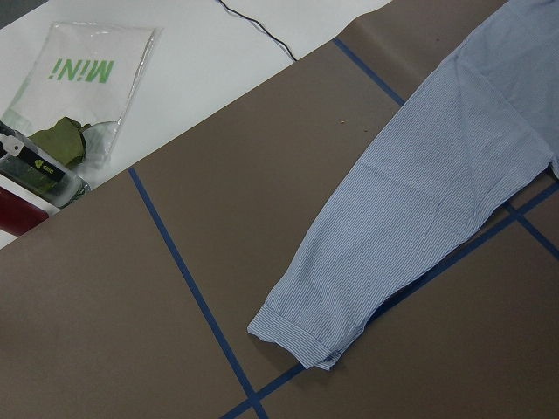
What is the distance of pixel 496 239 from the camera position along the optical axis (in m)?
0.510

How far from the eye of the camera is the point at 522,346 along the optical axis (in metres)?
0.459

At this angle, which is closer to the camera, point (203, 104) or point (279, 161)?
point (279, 161)

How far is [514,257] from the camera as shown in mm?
498

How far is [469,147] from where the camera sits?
56.3cm

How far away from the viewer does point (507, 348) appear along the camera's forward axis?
1.510 ft

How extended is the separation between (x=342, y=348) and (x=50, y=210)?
0.585m

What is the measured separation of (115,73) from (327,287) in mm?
683

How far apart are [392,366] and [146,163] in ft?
1.526

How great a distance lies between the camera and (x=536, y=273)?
486mm

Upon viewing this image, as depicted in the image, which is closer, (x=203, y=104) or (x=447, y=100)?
(x=447, y=100)

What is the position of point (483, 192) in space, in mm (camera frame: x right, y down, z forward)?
(268, -26, 534)

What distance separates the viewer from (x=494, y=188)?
534mm

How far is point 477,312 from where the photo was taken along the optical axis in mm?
481

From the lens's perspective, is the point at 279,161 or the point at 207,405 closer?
the point at 207,405

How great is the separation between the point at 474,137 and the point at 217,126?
0.383 meters

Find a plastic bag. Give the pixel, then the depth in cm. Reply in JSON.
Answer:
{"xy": [78, 86], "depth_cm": 88.8}

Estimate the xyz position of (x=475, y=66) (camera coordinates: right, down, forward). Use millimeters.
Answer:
(295, -219, 612)
